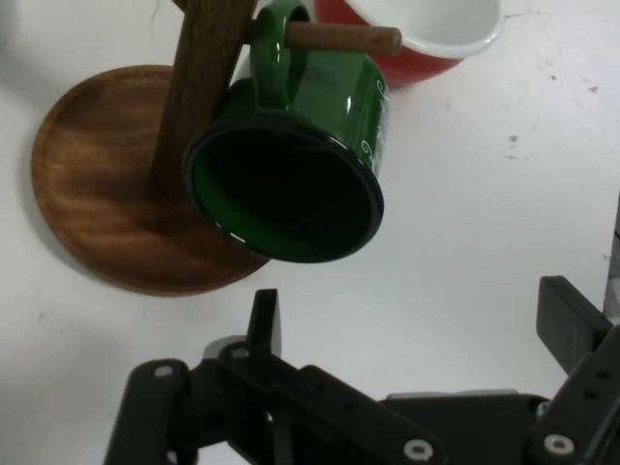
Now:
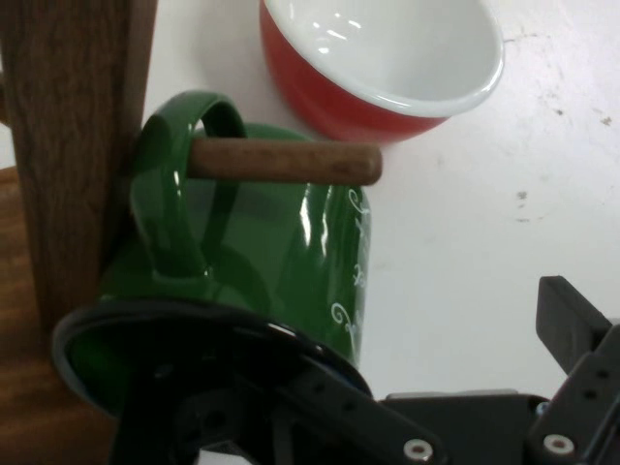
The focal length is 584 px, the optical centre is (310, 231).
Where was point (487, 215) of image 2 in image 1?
[483, 150]
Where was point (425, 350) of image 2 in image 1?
[424, 240]
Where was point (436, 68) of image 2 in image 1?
[452, 26]
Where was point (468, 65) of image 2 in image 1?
[477, 23]
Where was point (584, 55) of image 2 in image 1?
[580, 34]
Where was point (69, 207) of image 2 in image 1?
[206, 64]
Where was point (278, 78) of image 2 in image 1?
[327, 20]
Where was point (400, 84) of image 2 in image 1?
[422, 39]
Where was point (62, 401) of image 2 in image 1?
[163, 229]
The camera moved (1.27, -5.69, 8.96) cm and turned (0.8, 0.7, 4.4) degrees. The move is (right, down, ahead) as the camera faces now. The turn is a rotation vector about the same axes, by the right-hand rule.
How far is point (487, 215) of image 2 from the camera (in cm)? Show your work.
Match in image 1: (483, 150)
Lens distortion: small
With the camera's turn undone = (483, 150) rotated by (-0.8, -0.7, -4.4) degrees = (469, 146)
Disparity in y = 146 - 215 = -69 px
Pixels from centre = 146 - 231 = -85 px
Depth = (focal length * move down - pixels from centre * move ahead) / disparity = (584 * (-5.69) - (-85) * 8.96) / (-69) = (-3322.96 - (-761.6)) / (-69) = -2561.36 / (-69) = 37.1 cm
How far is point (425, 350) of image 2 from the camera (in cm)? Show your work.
Match in image 1: (424, 240)
Lens distortion: small
With the camera's turn undone = (424, 240) rotated by (-0.8, -0.7, -4.4) degrees = (417, 240)
Disparity in y = 240 - 350 = -110 px
Pixels from centre = 240 - 231 = 9 px
Depth = (focal length * move down - pixels from centre * move ahead) / disparity = (584 * (-5.69) - 9 * 8.96) / (-110) = (-3322.96 - 80.64) / (-110) = -3403.6 / (-110) = 30.9 cm
